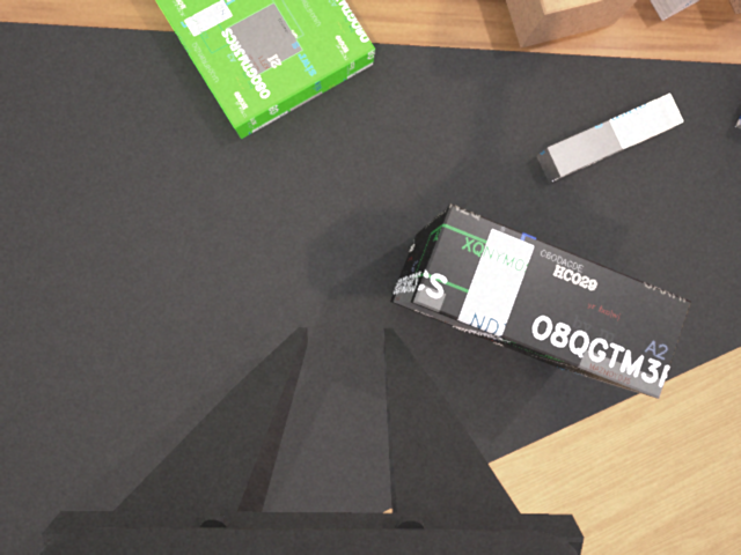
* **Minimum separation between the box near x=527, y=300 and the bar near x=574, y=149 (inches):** 2.0 in
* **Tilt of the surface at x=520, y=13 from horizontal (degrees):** 90°
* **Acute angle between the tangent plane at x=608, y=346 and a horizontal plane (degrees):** 0°
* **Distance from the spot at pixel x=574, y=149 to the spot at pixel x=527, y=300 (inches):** 4.1 in
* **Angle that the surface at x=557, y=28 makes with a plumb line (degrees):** 0°
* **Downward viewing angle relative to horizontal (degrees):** 85°
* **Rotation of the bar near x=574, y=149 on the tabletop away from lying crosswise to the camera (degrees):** 24°
